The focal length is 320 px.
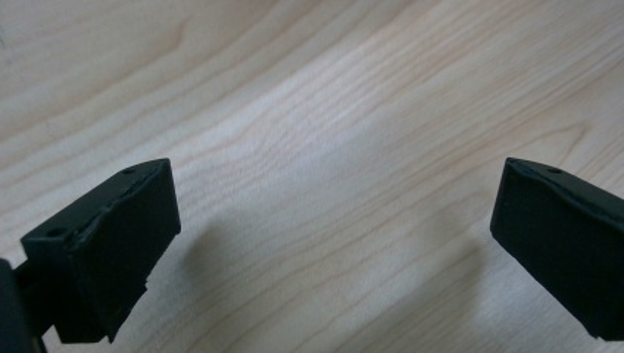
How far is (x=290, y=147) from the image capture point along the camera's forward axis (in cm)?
11.5

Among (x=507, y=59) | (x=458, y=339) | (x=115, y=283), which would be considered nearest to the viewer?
(x=115, y=283)

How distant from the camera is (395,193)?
0.109m

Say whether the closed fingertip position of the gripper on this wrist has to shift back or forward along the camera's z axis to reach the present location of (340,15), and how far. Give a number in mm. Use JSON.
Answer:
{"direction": "forward", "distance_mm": 29}

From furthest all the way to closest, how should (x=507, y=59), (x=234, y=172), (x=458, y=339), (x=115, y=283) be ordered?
(x=507, y=59)
(x=234, y=172)
(x=458, y=339)
(x=115, y=283)

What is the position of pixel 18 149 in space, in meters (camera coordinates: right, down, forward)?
(-0.106, -0.010, 0.115)

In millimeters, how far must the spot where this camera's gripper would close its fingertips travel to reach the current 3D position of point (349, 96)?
36

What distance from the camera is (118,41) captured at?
13.4 centimetres

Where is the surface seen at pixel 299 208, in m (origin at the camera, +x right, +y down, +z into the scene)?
(-0.004, 0.010, 0.107)

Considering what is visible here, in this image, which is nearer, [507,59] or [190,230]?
[190,230]

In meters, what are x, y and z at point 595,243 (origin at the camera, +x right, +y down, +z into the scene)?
(0.054, 0.013, 0.060)

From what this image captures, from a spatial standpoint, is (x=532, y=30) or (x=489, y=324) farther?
(x=532, y=30)

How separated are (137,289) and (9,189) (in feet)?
0.266

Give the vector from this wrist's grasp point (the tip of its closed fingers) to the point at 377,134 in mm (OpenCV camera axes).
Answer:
(14, -17, 6)

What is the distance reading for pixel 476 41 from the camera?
0.445ft

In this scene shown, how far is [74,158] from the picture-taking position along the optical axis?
113 mm

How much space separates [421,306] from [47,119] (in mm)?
148

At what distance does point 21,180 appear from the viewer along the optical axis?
0.361 feet

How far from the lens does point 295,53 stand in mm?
132

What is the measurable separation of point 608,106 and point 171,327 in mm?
174

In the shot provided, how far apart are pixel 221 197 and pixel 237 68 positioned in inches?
2.17

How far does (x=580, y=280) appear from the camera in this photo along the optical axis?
0.064m

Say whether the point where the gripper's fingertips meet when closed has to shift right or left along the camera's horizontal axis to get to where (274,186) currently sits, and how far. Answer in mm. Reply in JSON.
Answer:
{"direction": "left", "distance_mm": 23}

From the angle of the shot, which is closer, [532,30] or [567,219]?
[567,219]

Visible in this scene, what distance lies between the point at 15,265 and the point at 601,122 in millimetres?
209

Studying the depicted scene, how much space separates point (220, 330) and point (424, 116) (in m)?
0.101

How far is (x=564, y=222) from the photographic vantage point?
0.066m
